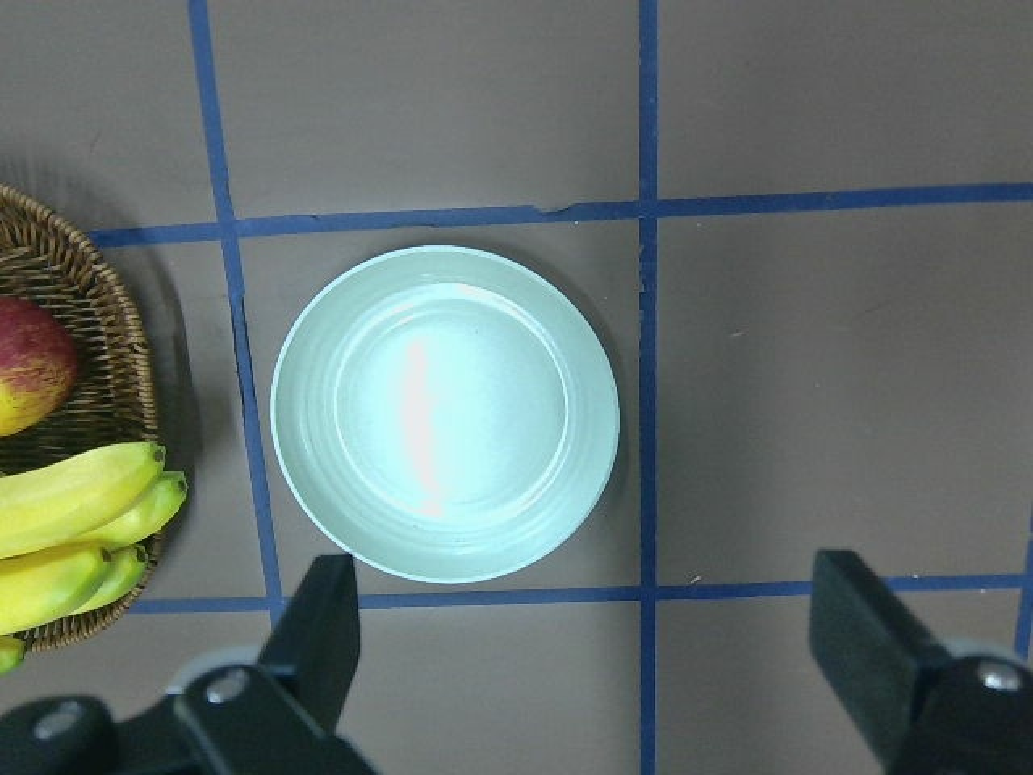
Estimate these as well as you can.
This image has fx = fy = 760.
Hey, how wide's the plate (inches)? Leave out the unit. -> 7.7
